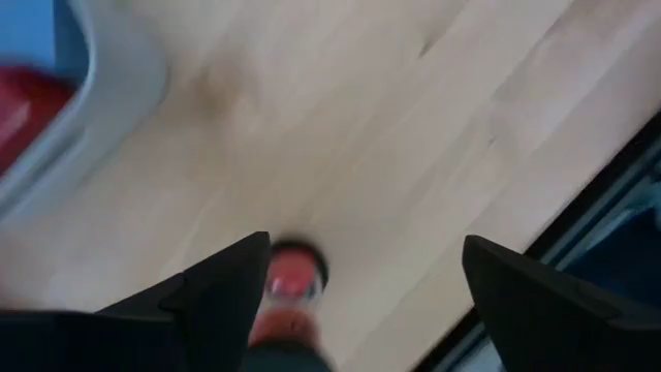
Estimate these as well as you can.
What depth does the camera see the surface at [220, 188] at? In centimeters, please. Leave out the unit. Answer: 19.8
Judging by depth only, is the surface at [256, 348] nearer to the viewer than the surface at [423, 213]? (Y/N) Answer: Y
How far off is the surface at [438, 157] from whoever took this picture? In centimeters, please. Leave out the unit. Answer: 20.7
